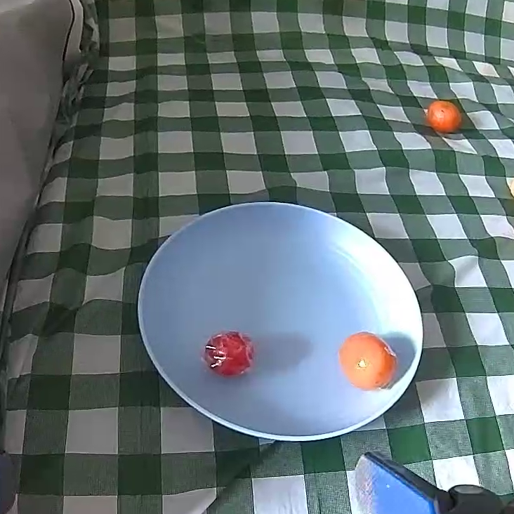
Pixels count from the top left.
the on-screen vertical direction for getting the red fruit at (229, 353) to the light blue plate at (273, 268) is up
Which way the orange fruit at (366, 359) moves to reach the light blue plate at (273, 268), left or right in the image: left.
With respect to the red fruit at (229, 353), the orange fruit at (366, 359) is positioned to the right in the frame.
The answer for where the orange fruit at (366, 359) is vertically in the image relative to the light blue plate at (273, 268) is down.
